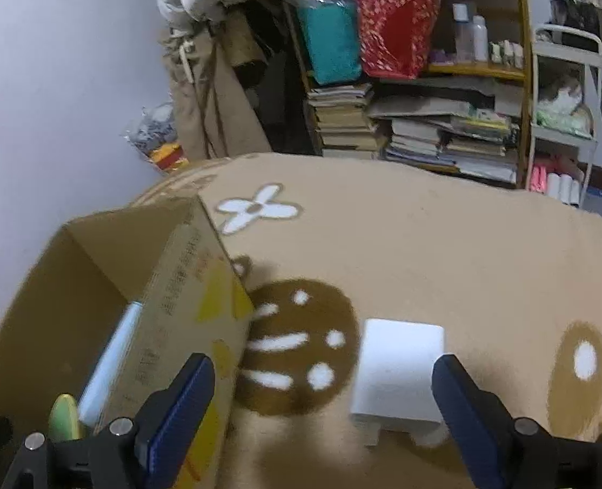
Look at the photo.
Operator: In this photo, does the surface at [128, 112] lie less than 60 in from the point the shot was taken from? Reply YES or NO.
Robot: YES
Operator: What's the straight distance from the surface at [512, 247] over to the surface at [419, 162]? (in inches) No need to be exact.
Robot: 32
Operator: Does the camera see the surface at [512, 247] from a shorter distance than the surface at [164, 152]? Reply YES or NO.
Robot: YES
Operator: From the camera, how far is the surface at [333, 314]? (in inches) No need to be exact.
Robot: 9
